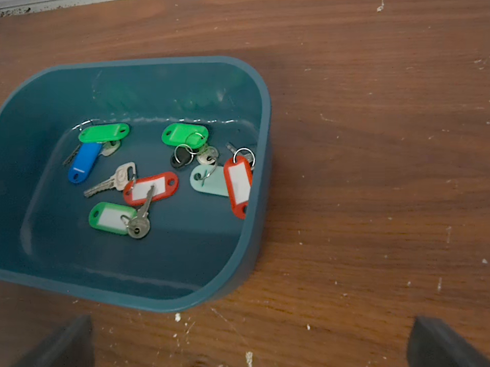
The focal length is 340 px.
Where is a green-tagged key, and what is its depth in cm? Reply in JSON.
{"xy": [104, 133], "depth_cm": 34.2}
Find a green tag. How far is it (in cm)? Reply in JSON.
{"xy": [107, 213], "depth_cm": 30.1}
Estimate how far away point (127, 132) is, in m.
0.34
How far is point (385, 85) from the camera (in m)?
0.29
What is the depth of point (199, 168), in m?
0.29
